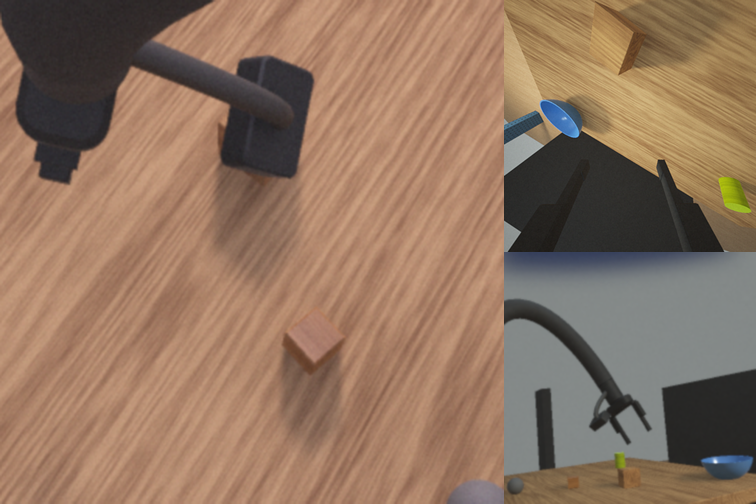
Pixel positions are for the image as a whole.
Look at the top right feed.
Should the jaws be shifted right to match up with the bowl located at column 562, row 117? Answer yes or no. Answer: no
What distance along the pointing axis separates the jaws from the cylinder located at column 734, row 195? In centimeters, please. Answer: 1.9 cm
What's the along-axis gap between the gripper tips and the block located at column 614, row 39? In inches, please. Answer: 1.9 in
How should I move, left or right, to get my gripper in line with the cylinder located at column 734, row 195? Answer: right
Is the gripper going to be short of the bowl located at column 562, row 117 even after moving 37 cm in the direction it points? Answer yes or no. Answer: no
